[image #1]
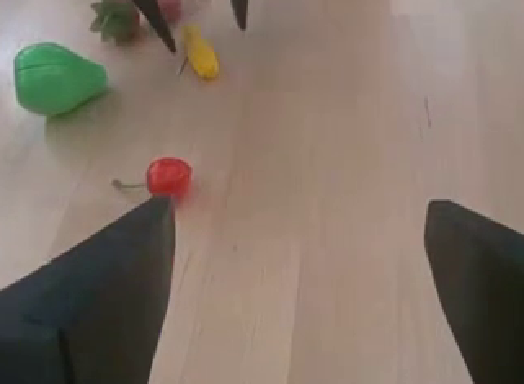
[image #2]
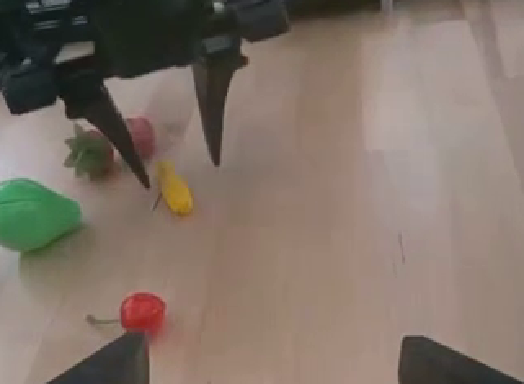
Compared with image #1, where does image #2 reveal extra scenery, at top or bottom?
Top.

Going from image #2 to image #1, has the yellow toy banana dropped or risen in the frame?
Risen.

